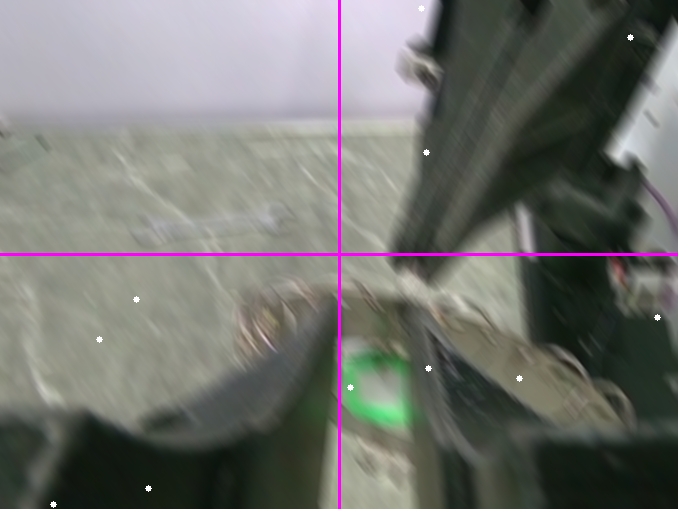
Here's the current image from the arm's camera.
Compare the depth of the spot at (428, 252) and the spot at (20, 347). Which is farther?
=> The spot at (20, 347)
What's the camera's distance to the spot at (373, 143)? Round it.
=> 71 centimeters
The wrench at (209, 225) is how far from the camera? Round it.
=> 65 centimeters
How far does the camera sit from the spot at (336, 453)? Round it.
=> 47 centimeters
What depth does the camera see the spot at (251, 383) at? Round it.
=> 9 centimeters
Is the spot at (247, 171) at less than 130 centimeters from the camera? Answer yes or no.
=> Yes
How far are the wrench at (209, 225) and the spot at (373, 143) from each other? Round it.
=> 22 centimeters
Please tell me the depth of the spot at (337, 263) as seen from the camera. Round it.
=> 60 centimeters
